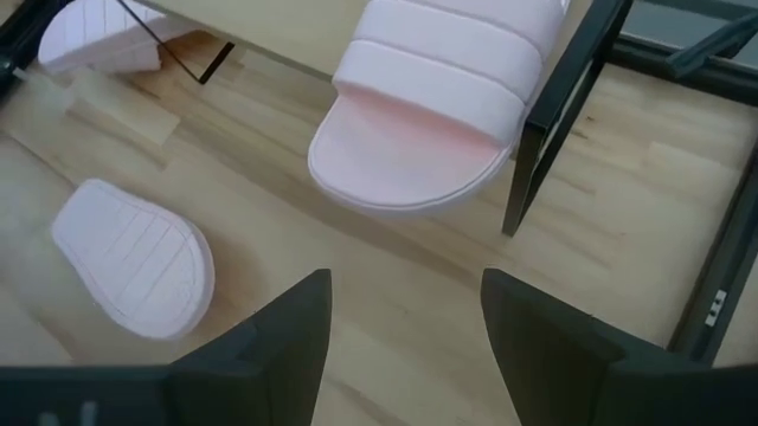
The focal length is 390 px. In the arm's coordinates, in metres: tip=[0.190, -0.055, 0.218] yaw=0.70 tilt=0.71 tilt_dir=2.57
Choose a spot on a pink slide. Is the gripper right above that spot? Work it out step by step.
Pink slide: pixel (415, 142)
Where the gripper would land: (459, 322)
Error right in the image ≈ -0.007 m
Error up in the image ≈ 0.075 m
Image right, in the arm's axes = (cos(yaw), sin(yaw)) = (cos(0.70), sin(0.70)) = (0.765, 0.644)
Image up, in the arm's axes = (-sin(yaw), cos(yaw)) = (-0.644, 0.765)
Move = error right · image right + error up · image up = -0.007 · (0.765, 0.644) + 0.075 · (-0.644, 0.765) = (-0.054, 0.053) m
New position = tip + move = (0.190, -0.055) + (-0.054, 0.053) = (0.136, -0.002) m
Distance to move = √((-0.054)² + 0.053²) = 0.076 m
Lined up (within 0.02 m)? 0.076 ≥ 0.02, so no
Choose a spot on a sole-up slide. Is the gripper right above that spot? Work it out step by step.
Sole-up slide: pixel (135, 250)
Where the gripper would land: (459, 322)
Error right in the image ≈ -0.280 m
Error up in the image ≈ 0.062 m
Image right, in the arm's axes = (cos(yaw), sin(yaw)) = (cos(0.70), sin(0.70)) = (0.765, 0.644)
Image up, in the arm's axes = (-sin(yaw), cos(yaw)) = (-0.644, 0.765)
Move = error right · image right + error up · image up = -0.280 · (0.765, 0.644) + 0.062 · (-0.644, 0.765) = (-0.254, -0.133) m
New position = tip + move = (0.190, -0.055) + (-0.254, -0.133) = (-0.064, -0.188) m
Distance to move = √((-0.254)² + (-0.133)²) = 0.287 m
Lined up (within 0.02 m)? 0.287 ≥ 0.02, so no
